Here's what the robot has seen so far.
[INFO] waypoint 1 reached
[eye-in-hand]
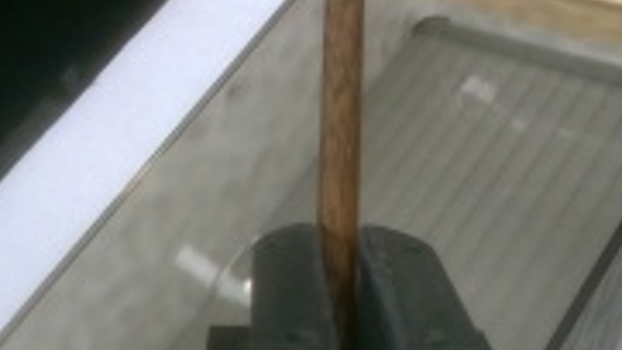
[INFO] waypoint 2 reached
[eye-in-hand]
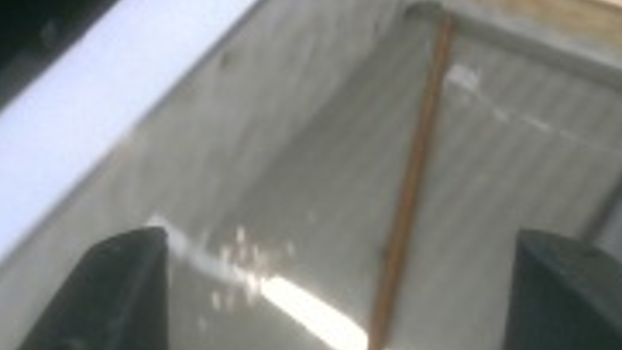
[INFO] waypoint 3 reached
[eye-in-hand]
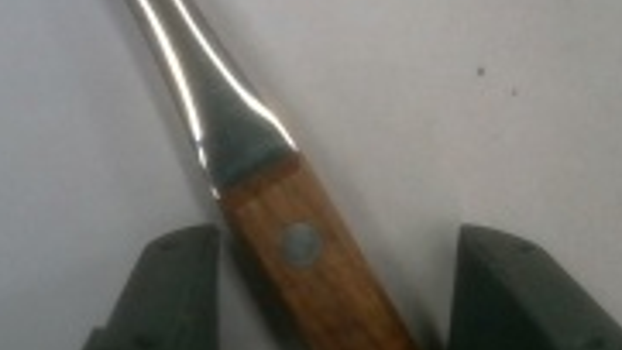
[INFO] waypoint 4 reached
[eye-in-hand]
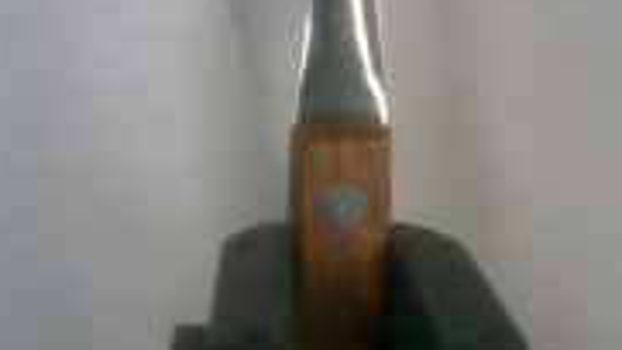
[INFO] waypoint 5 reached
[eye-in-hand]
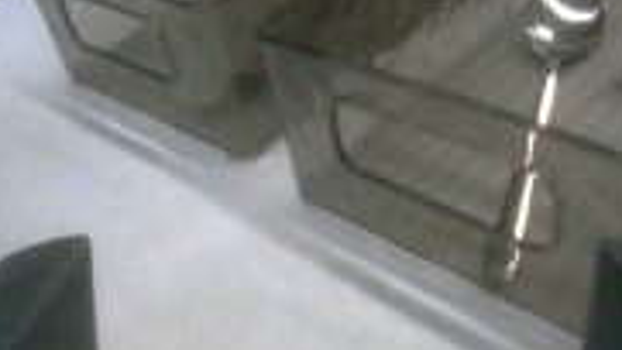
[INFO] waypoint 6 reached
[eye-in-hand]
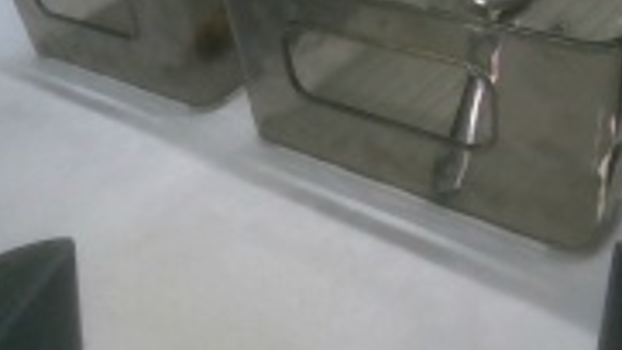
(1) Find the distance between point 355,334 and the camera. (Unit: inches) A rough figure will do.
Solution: about 9 inches
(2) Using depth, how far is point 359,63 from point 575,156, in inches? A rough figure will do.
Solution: about 3 inches
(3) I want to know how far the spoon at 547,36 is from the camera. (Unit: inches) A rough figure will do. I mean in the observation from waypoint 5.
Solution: about 13 inches
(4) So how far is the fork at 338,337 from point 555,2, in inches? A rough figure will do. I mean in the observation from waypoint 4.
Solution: about 4 inches
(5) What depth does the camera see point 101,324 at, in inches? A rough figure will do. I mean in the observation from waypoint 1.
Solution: about 11 inches
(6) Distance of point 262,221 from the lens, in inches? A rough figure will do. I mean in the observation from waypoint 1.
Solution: about 13 inches
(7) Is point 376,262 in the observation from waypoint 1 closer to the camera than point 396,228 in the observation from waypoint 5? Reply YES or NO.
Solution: YES
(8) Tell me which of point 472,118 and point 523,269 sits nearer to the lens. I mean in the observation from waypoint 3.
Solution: point 523,269
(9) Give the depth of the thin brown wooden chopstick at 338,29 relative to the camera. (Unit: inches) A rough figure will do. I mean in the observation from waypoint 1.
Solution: about 4 inches
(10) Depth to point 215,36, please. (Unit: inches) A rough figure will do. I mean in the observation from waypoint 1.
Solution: about 16 inches
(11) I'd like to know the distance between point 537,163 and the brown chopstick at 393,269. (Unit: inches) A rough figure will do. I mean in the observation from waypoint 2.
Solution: about 3 inches
